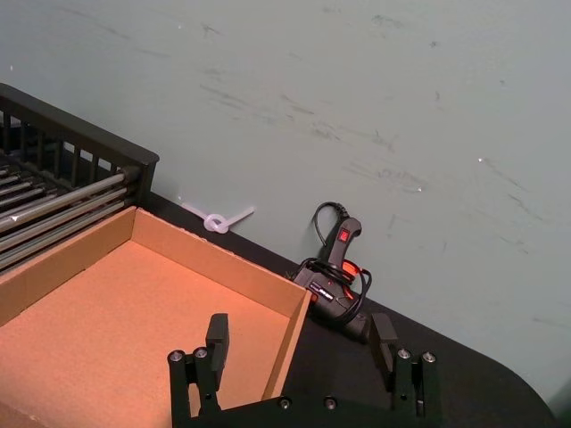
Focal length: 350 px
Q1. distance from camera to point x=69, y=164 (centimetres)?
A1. roughly 39.5 cm

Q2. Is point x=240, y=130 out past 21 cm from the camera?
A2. yes

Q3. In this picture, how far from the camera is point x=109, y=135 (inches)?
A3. roughly 14.4 in

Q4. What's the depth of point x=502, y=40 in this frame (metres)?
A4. roughly 0.304 m

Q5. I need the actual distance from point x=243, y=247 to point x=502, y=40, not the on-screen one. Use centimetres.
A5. roughly 33.7 cm

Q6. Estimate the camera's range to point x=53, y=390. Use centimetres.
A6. roughly 22.1 cm

